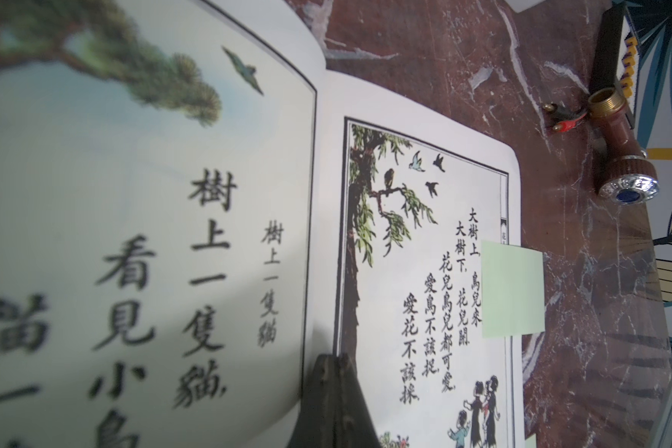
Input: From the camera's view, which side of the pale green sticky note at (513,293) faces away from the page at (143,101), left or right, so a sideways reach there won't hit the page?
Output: right
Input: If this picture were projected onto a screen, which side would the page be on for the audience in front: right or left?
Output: left
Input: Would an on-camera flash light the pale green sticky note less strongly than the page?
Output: yes
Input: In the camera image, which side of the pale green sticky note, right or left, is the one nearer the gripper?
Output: left
